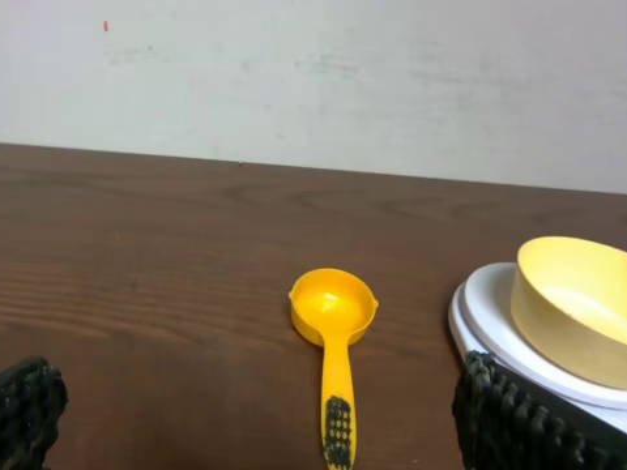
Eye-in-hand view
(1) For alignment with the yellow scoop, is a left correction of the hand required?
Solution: No.
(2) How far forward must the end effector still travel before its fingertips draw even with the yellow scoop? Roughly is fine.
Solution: Along the tool axis, the yellow scoop sits beyond the tool tip by 0.21 metres.
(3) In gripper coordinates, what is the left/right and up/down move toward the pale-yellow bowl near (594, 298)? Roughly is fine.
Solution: The sideways and vertical offset from the gripper's axis to the pale-yellow bowl near (594, 298) is 0.26 metres right and 0.11 metres down.
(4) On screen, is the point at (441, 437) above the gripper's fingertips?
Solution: No.
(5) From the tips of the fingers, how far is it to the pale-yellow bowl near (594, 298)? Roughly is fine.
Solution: The distance from the fingertips to the pale-yellow bowl is 0.35 metres.
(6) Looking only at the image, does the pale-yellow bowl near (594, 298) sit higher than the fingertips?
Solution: Yes.
